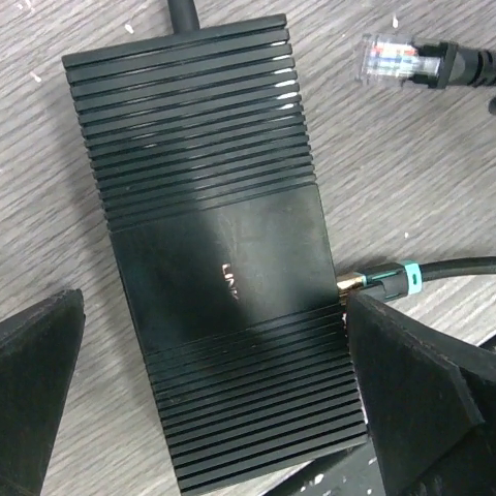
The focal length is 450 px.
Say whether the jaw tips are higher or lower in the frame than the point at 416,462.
Higher
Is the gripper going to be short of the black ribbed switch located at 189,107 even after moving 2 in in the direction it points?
No
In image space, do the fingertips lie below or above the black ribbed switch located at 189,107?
Below
